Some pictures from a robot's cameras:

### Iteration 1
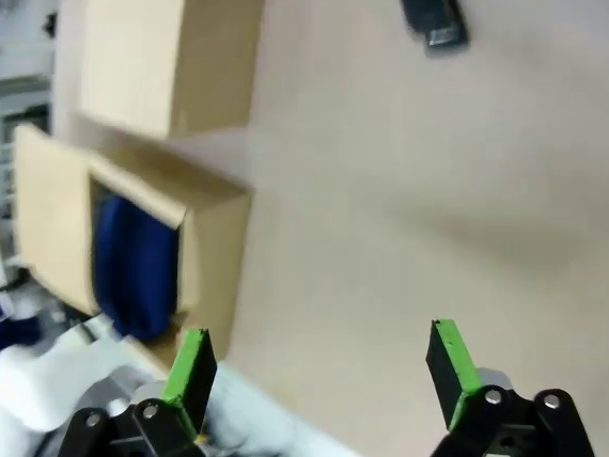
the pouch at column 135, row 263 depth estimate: 0.437 metres
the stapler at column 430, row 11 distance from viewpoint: 0.201 metres
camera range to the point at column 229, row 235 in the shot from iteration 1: 0.379 metres

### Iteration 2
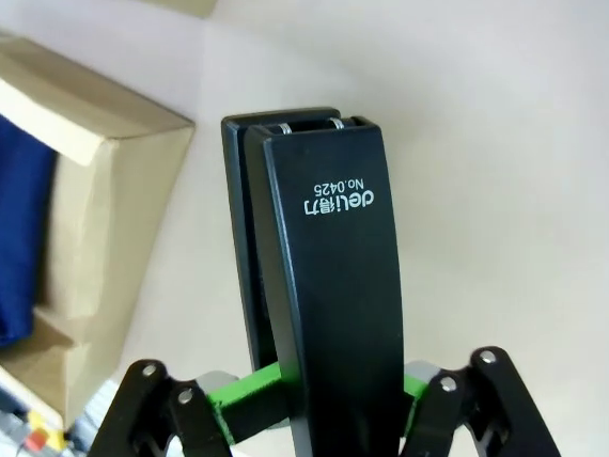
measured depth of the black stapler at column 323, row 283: 0.092 metres
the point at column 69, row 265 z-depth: 0.278 metres
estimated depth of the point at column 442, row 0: 0.175 metres
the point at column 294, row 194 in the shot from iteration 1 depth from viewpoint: 0.356 metres
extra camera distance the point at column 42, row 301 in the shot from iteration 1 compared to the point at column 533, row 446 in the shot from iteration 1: 1.983 metres
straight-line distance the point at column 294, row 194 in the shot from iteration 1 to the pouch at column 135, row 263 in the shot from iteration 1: 0.223 metres
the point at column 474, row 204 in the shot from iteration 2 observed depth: 0.210 metres
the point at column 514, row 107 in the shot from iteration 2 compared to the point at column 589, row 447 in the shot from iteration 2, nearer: the point at column 514, row 107 in the shot from iteration 2
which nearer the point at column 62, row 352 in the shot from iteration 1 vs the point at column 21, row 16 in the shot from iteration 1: the point at column 62, row 352 in the shot from iteration 1
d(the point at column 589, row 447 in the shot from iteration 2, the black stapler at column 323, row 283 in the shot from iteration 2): 0.372 metres
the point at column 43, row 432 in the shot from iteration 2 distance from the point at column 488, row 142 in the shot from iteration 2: 0.813 metres
